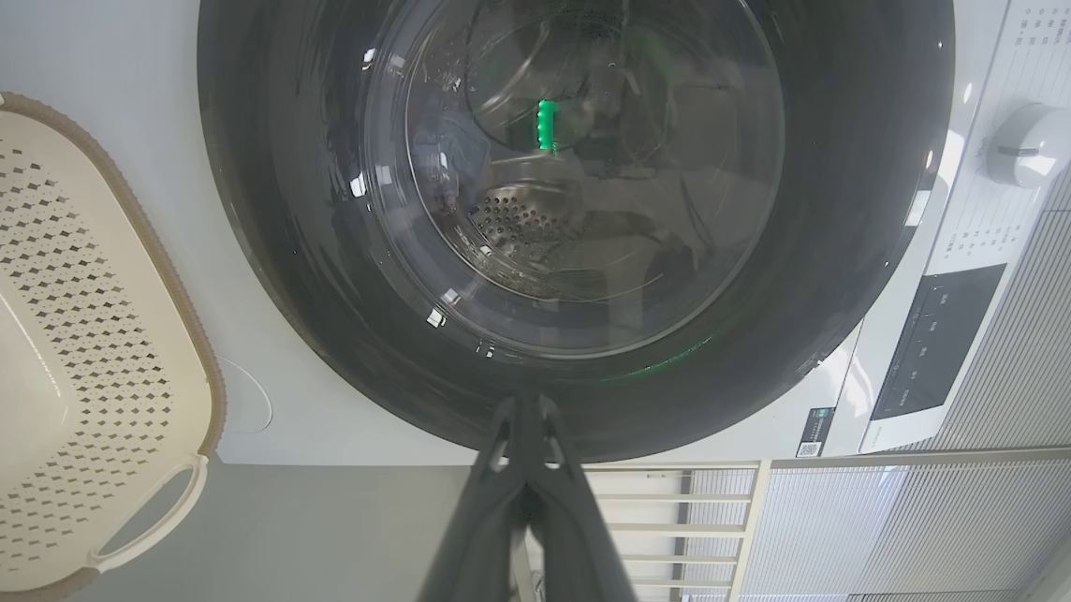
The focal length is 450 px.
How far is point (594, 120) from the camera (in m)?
0.307
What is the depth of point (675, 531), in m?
1.629
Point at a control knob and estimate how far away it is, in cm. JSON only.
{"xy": [1032, 145], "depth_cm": 27.7}
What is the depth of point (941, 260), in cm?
33.4
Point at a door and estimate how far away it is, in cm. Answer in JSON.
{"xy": [315, 308], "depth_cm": 33.6}
